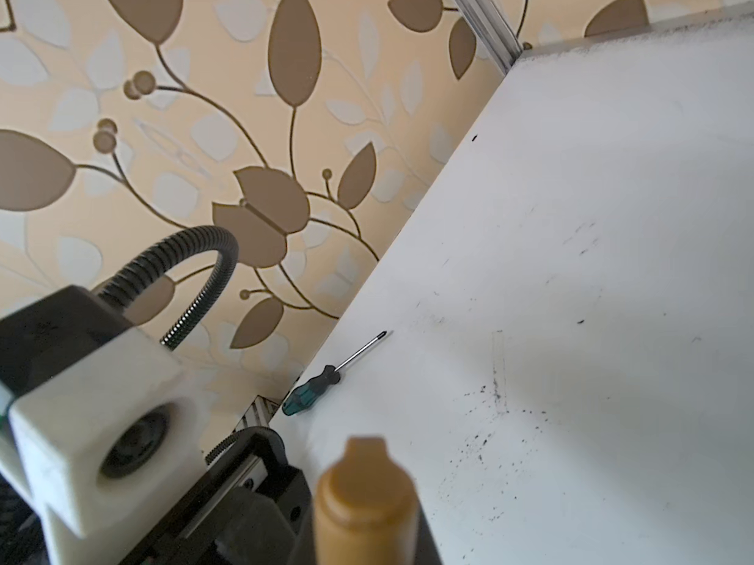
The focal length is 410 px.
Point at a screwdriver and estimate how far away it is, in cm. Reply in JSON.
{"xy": [299, 400], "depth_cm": 60.7}
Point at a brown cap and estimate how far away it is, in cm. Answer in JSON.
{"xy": [344, 524], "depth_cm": 4.7}
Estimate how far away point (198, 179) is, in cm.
61.1
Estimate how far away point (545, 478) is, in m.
0.331
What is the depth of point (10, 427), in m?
0.086
